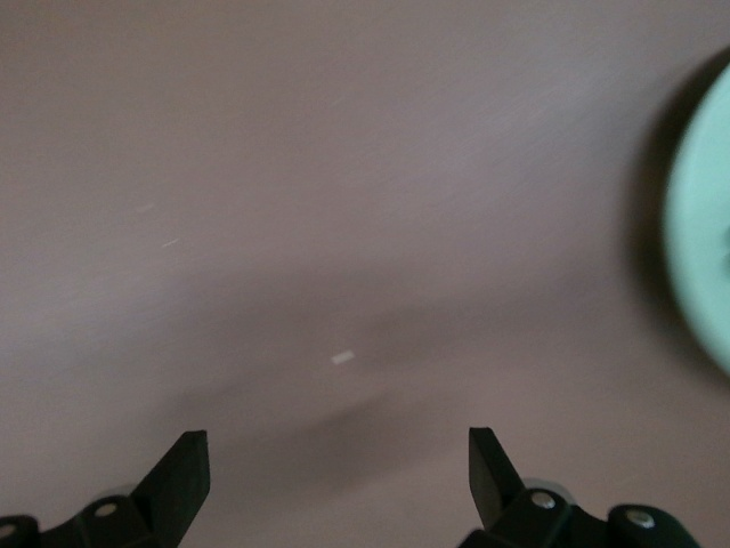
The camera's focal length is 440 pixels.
up/down in my cam frame to face the green plate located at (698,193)
up

How far ahead along the tool axis is the green plate from the TCP? Report lengths in mm. Digits only.
62

Please say if the green plate is on the left or right of the tool.
right

